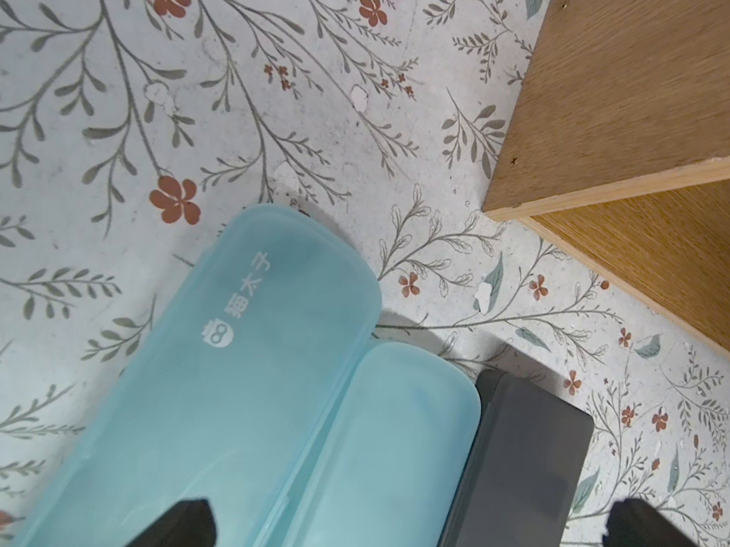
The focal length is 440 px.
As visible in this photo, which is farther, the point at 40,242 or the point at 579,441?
the point at 579,441

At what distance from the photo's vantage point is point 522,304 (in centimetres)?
24.6

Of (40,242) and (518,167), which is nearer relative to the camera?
(40,242)

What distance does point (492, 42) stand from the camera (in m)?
0.245

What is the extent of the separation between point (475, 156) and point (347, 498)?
0.175m

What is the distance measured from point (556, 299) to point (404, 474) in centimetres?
13.2

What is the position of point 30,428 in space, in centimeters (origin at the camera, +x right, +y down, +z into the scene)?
(-11.7, 5.2, 17.3)

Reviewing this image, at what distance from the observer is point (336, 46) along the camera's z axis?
0.693 ft

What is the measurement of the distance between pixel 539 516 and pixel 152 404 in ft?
0.621

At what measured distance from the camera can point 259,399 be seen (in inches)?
7.52

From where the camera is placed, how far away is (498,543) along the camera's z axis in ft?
0.692

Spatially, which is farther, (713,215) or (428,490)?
(713,215)

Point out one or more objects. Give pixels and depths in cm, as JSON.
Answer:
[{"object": "blue pencil cases", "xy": [259, 375], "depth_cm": 19.1}]

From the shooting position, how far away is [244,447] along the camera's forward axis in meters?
0.189

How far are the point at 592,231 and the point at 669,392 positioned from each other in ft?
0.466

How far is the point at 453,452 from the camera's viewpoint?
0.221 meters

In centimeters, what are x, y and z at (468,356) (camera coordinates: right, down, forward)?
(5.6, 4.3, 23.3)

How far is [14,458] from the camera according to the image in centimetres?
17.1
